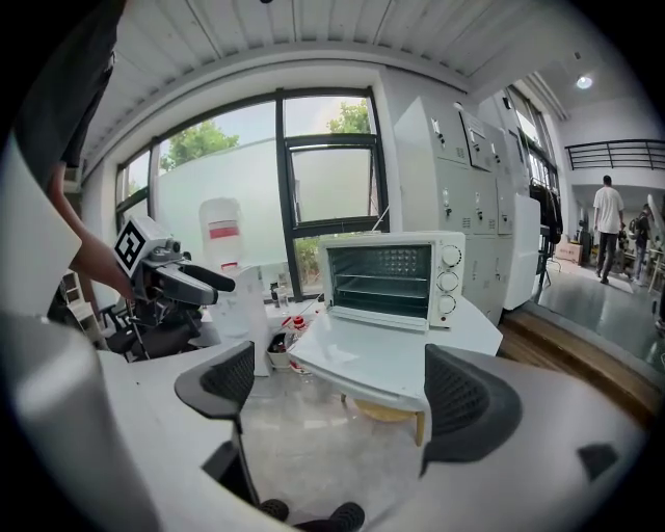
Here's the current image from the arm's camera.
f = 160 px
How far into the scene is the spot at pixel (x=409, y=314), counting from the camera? 44.4 cm.
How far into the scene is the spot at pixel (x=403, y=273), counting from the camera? 62.4 cm.
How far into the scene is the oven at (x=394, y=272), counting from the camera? 63.7 cm.
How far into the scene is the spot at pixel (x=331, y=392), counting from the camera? 92.1 cm.
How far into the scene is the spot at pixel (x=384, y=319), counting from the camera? 45.4 cm.
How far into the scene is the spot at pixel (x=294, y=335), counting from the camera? 94.6 cm.
